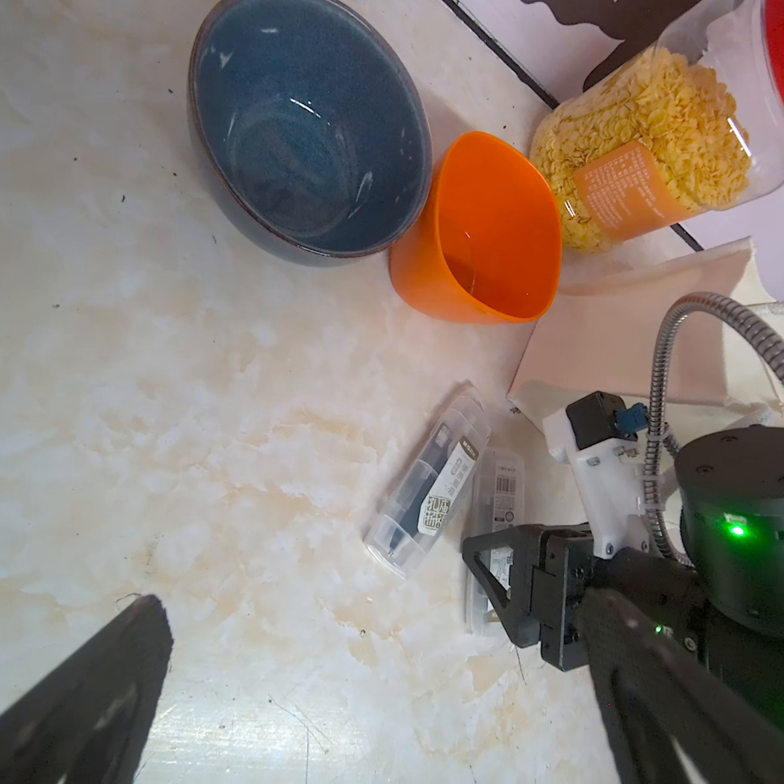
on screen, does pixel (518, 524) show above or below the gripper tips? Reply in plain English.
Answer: In the image, pixel (518, 524) is above the gripper tips.
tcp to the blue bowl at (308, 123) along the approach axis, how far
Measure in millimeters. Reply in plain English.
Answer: Depth-wise, along the approach, the blue bowl lies in front of the fingers by 265 mm.
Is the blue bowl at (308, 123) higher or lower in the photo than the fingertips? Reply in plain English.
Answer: The blue bowl at (308, 123) is higher in the photo.
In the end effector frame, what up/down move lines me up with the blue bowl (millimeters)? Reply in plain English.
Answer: Measured in the wrist cam image, the blue bowl's vertical distance from the end effector's aim line is 97 mm up.
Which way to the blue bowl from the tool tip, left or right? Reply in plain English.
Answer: Measured against the claw, the blue bowl lies left.
